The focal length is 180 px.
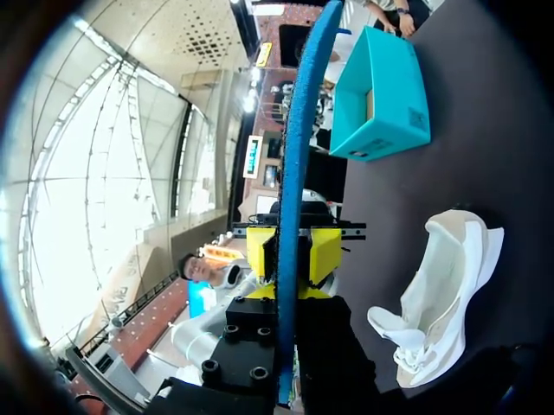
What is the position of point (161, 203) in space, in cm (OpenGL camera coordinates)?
(-405.4, 29.1, -476.6)

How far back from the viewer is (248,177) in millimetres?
7230

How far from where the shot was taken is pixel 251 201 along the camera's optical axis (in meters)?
7.406

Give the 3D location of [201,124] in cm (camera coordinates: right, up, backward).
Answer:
(-319.0, 319.5, -552.1)

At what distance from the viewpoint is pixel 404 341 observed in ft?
0.399

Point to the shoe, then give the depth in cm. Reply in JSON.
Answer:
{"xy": [433, 303], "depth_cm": 16.2}

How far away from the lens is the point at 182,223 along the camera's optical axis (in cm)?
565.6

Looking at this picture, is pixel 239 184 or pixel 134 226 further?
pixel 239 184

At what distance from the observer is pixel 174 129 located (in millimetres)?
4748

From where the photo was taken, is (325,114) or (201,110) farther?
(201,110)

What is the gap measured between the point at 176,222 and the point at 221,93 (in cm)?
479.5

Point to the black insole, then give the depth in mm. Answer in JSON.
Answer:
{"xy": [303, 130], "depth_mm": 60}

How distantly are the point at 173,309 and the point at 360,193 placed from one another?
378.9cm

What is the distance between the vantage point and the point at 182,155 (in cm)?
528.0

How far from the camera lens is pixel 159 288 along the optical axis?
426.1 cm

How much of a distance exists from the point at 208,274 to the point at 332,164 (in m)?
1.506

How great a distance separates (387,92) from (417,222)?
0.266 m

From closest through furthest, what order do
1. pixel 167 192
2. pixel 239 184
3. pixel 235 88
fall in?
pixel 167 192 < pixel 235 88 < pixel 239 184

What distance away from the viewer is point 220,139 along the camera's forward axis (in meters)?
6.198
